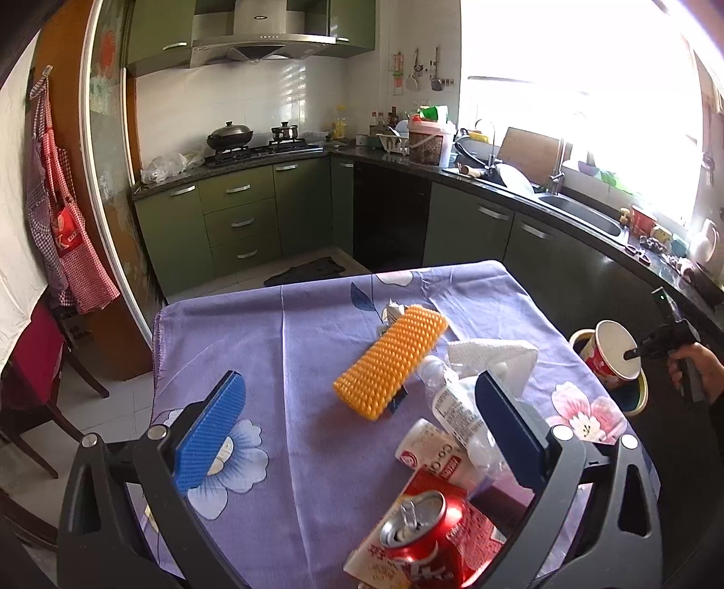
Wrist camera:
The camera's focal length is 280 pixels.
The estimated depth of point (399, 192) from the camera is 127 centimetres.
